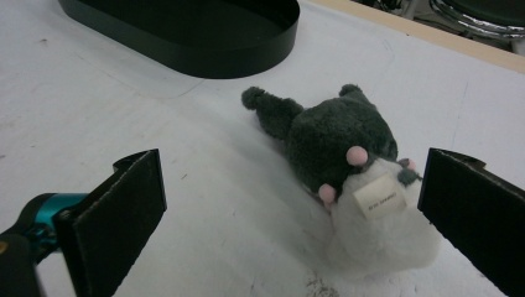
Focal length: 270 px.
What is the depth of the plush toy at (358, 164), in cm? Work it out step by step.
Actual size ≈ 5.1 cm
Opposite edges: (312, 191), (395, 144)
Size in the image = √((395 − 312)² + (191 − 144)²) = 95 px
Distance = focal length × actual size ÷ size in the image = 270 × 5.1 ÷ 95 = 14.5 cm
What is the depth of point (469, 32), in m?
0.781
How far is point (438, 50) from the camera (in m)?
0.285
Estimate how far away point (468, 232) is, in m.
0.074
